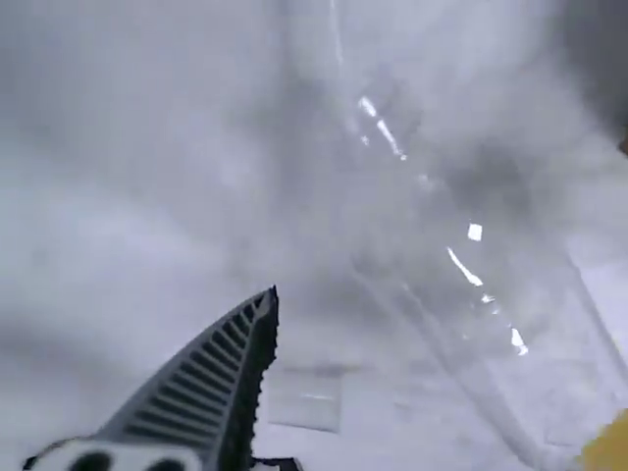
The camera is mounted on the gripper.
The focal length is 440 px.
the spot at pixel (201, 444) z-depth: 78 mm.
line length the spot at pixel (188, 416) to the spot at pixel (222, 347): 20 mm.
the spot at pixel (171, 383) distance from the spot at pixel (238, 374): 14 mm.
farther object (the spot at pixel (222, 347) | the spot at pixel (80, 456)): The spot at pixel (222, 347).
the spot at pixel (201, 444) distance from the spot at pixel (80, 456): 19 mm.
depth to the spot at pixel (238, 374): 94 mm.
depth to the spot at pixel (171, 383): 87 mm.
